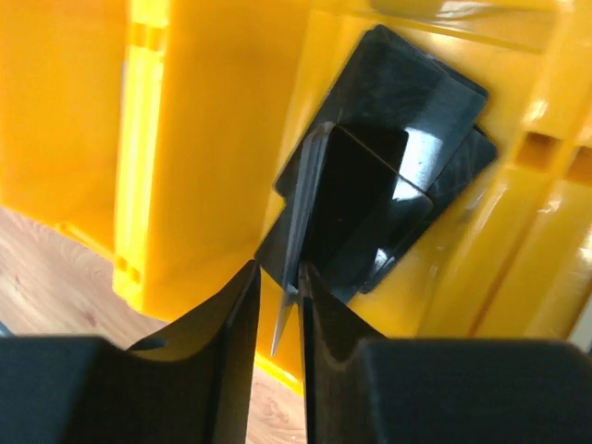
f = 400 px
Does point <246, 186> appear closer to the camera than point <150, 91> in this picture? no
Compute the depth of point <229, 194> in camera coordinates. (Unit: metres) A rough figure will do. approximately 0.18 m
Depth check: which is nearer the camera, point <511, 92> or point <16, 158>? point <511, 92>
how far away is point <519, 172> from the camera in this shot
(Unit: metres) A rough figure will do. approximately 0.08 m
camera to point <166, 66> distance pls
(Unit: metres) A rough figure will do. approximately 0.12 m
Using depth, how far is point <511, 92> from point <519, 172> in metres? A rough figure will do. approximately 0.08 m
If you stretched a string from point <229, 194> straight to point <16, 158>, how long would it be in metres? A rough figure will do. approximately 0.13 m
